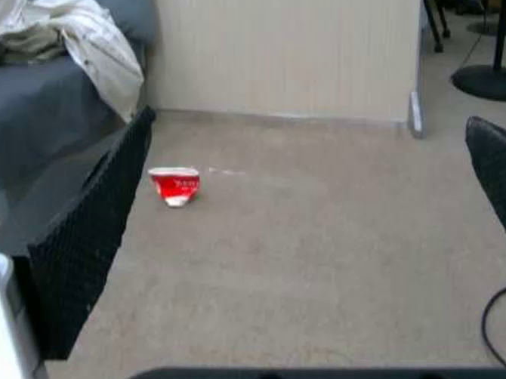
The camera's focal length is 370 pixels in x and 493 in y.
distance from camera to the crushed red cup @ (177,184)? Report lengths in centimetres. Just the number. 110.5
